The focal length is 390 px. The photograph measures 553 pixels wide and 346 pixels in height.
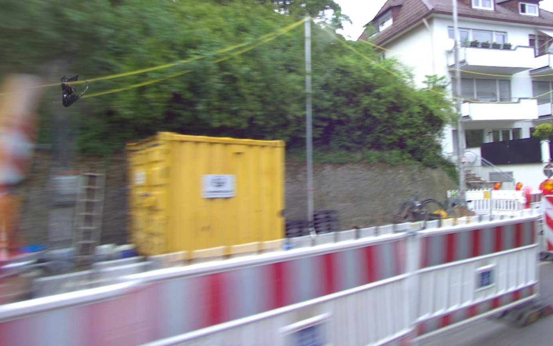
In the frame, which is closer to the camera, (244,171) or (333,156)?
(244,171)

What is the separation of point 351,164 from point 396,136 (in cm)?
236

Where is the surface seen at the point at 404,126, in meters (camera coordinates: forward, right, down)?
(13.59, 4.51, -1.57)

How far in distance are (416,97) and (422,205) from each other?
179 inches

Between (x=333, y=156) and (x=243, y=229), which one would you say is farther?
(x=333, y=156)

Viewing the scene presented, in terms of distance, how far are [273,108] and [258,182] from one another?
12.0 ft

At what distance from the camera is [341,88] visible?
12062mm

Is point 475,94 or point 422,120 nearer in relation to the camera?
point 422,120

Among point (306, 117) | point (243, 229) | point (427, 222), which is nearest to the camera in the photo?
point (243, 229)

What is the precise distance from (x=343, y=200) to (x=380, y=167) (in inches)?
78.8

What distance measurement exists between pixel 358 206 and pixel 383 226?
112 cm

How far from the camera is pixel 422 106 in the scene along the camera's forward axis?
14.1 m

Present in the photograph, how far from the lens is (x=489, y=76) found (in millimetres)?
21784

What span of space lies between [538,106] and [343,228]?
16952 mm

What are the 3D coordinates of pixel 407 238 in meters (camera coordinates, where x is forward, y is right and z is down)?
(9.51, 3.23, 1.55)

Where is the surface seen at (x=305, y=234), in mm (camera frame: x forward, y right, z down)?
(10578, 793, 1597)

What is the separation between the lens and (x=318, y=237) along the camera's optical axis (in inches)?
422

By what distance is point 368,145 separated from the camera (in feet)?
44.3

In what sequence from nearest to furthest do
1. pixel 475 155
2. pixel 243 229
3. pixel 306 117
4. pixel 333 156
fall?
pixel 243 229 → pixel 306 117 → pixel 333 156 → pixel 475 155

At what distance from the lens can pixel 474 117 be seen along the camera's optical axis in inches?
763

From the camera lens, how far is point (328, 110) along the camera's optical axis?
12.0m

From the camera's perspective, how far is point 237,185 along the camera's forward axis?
753 cm

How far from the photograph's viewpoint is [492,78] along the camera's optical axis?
21807 millimetres
